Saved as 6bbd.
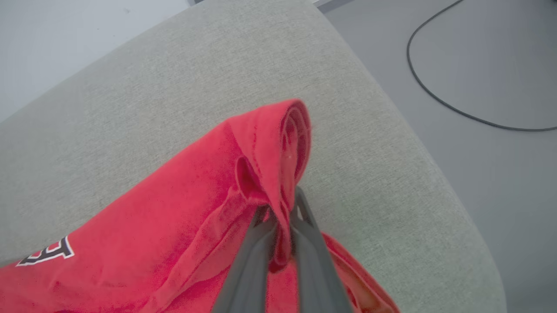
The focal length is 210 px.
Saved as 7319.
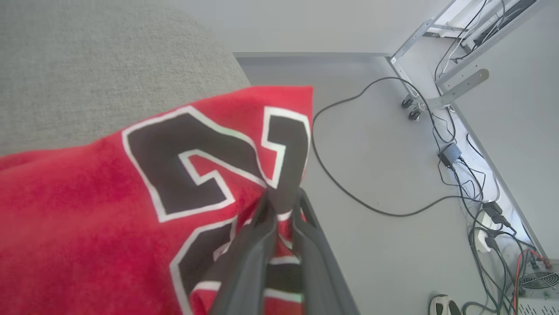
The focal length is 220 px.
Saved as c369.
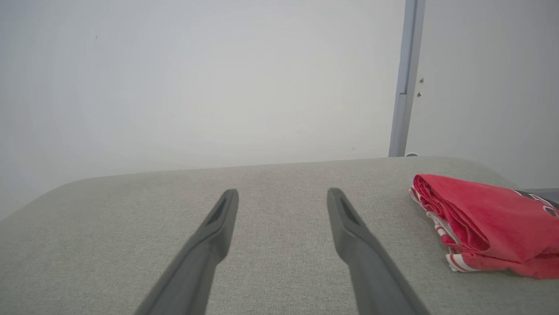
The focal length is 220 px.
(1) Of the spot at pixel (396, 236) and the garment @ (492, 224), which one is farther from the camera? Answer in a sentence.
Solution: Between the spot at pixel (396, 236) and the garment @ (492, 224), the one that lies farther from the camera is the spot at pixel (396, 236).
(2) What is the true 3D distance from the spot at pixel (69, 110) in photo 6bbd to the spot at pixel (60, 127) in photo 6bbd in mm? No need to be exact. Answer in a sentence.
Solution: The real-world distance between the spot at pixel (69, 110) in photo 6bbd and the spot at pixel (60, 127) in photo 6bbd is approximately 27 mm.
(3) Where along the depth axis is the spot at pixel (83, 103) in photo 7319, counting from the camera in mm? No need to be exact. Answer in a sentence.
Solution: The spot at pixel (83, 103) in photo 7319 is at a depth of 176 mm.
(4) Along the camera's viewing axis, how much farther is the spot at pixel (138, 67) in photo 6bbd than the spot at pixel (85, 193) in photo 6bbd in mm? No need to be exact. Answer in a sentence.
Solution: Depth-wise, the spot at pixel (138, 67) in photo 6bbd exceeds the spot at pixel (85, 193) in photo 6bbd by 47 mm.
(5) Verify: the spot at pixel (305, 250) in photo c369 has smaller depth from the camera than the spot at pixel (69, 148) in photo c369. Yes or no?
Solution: Yes.
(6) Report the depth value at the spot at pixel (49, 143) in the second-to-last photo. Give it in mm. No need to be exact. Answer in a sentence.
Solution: The distance between the lens and the spot at pixel (49, 143) in the second-to-last photo is 153 mm.
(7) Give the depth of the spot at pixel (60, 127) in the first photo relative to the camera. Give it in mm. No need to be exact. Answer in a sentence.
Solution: From where the picture was taken, the spot at pixel (60, 127) in the first photo is about 284 mm away.
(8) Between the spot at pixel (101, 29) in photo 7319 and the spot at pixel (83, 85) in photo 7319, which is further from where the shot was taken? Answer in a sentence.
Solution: For the spot at pixel (83, 85) in photo 7319 versus the spot at pixel (101, 29) in photo 7319, the deeper object is the spot at pixel (101, 29) in photo 7319.
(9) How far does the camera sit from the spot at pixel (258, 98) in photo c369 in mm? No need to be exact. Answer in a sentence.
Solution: The camera's distance to the spot at pixel (258, 98) in photo c369 comes out to 634 mm.
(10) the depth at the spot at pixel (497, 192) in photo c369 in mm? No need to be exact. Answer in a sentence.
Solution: The range from the camera to the spot at pixel (497, 192) in photo c369 is 283 mm.
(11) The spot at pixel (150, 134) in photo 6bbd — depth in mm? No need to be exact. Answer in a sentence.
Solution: From the lens, the spot at pixel (150, 134) in photo 6bbd is about 252 mm away.
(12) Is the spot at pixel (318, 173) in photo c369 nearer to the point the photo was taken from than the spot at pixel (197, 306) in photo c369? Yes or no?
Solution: No.
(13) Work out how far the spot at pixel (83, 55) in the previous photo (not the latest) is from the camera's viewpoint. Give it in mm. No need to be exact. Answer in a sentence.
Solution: The estimated depth of the spot at pixel (83, 55) in the previous photo (not the latest) from the camera is 199 mm.
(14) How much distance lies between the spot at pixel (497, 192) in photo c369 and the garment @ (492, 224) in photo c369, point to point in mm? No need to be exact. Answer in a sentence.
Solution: The Euclidean distance from the spot at pixel (497, 192) in photo c369 to the garment @ (492, 224) in photo c369 measures 80 mm.
